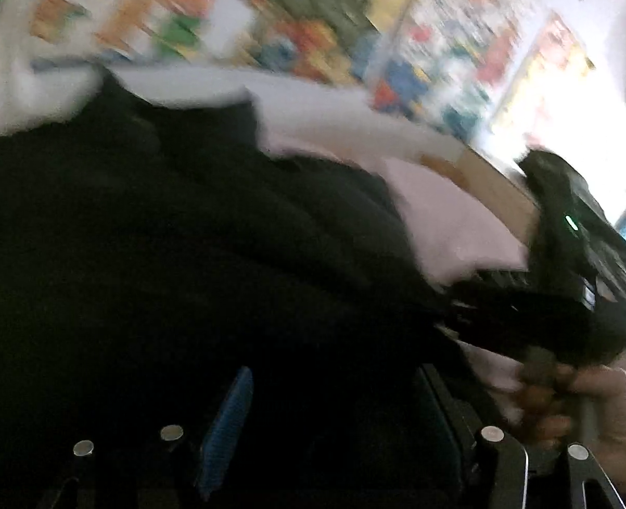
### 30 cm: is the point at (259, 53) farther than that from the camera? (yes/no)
yes

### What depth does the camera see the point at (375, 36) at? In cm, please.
about 40.0 cm

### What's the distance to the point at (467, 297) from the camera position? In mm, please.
about 214 mm

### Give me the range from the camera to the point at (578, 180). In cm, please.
about 17.6 cm

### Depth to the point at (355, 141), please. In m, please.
about 0.524 m

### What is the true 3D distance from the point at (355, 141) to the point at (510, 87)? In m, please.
about 0.383 m

